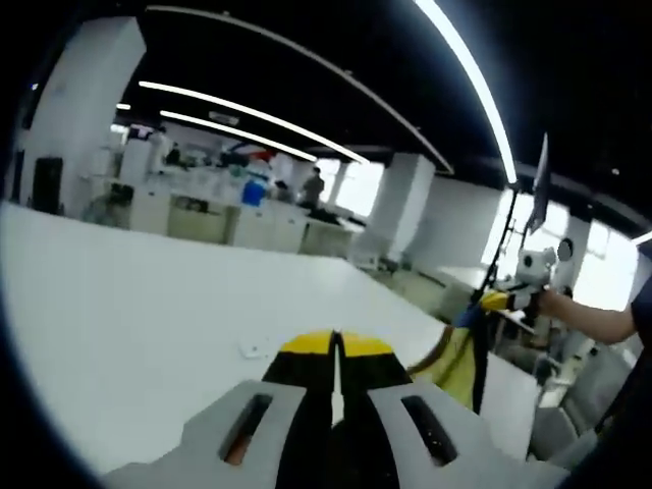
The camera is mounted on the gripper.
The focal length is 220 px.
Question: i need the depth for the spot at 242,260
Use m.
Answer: 0.785 metres

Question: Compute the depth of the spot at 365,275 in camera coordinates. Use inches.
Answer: 43.1 inches

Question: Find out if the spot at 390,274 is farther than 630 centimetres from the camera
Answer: no

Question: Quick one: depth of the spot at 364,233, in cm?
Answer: 286.1 centimetres

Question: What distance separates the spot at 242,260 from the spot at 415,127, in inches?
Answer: 127.4 inches

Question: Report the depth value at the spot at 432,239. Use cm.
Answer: 434.4 centimetres

